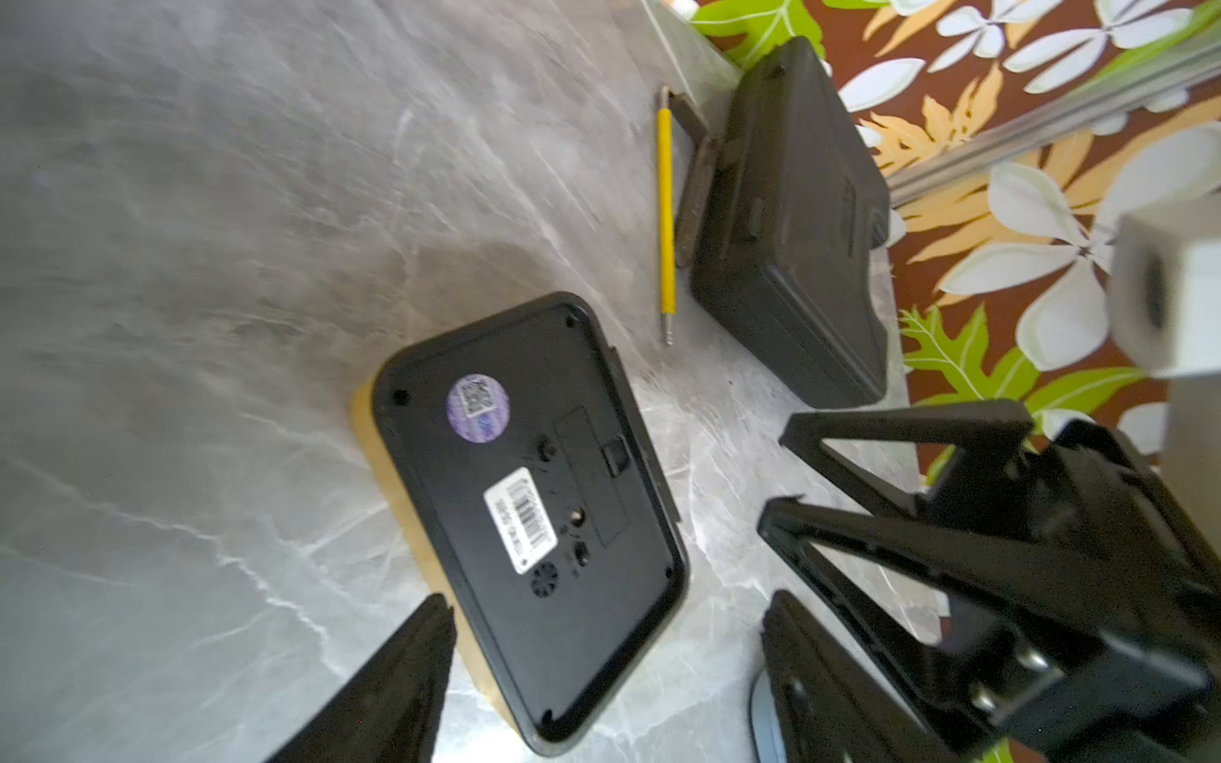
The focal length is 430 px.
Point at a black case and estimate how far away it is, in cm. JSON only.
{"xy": [799, 205], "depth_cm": 28.9}
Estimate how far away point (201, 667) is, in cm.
12.7
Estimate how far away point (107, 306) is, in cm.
12.5
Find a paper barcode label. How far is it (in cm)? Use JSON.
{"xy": [515, 504], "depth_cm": 15.9}
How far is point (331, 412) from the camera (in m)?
0.157
